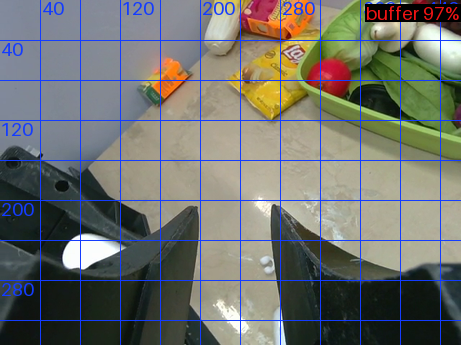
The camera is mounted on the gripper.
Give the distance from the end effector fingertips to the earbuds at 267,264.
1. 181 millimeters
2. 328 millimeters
2. 328 millimeters
